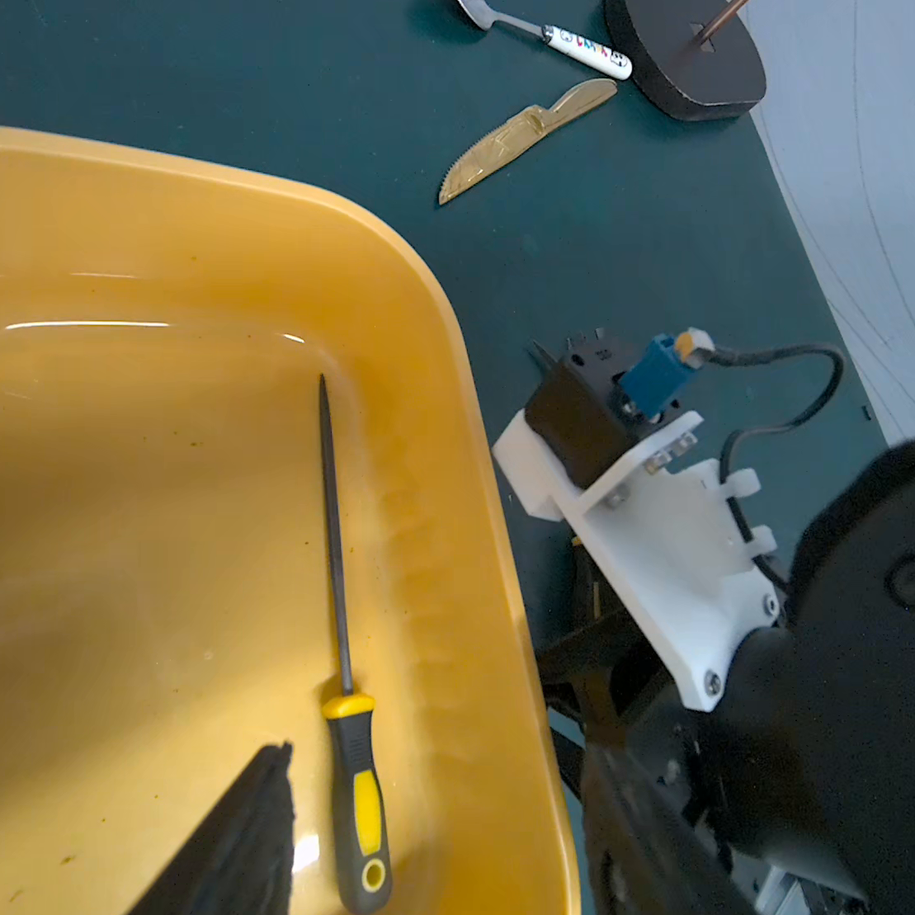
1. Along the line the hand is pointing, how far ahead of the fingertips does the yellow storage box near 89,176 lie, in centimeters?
9.6 centimeters
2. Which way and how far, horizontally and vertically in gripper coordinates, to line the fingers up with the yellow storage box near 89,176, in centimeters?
9.1 centimeters left; 8.7 centimeters up
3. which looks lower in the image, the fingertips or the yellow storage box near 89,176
the fingertips
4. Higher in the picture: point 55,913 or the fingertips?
the fingertips
